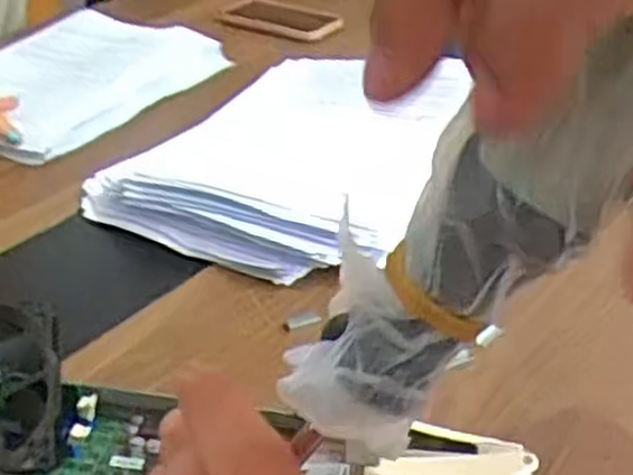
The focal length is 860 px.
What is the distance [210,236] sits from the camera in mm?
632

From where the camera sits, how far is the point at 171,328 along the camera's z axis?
0.565m

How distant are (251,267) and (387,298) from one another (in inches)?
17.80

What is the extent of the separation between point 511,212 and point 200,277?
0.488 m

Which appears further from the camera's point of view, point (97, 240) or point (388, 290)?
point (97, 240)

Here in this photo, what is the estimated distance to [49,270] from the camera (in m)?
0.672

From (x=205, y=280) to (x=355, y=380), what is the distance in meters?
0.458

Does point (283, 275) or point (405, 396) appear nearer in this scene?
point (405, 396)

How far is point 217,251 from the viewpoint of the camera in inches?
24.80

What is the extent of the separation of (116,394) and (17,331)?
0.066m

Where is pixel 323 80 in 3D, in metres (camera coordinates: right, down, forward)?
(0.007, -0.152, 0.838)

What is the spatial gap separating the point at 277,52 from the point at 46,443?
643 millimetres

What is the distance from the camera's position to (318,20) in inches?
41.88

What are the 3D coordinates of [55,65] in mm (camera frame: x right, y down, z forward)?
(-259, -170, 867)

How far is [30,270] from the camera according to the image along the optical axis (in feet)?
2.208

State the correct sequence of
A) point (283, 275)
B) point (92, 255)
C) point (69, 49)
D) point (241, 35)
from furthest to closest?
1. point (241, 35)
2. point (69, 49)
3. point (92, 255)
4. point (283, 275)

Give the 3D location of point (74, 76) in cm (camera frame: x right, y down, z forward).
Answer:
(-23.8, -15.8, 86.1)

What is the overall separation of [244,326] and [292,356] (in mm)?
405

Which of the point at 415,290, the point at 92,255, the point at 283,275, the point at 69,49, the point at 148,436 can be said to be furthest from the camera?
the point at 69,49

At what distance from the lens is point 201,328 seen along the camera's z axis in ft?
1.862

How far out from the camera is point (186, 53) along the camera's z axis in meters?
0.929

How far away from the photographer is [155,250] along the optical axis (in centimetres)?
65.6

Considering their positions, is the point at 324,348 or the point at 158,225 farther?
the point at 158,225
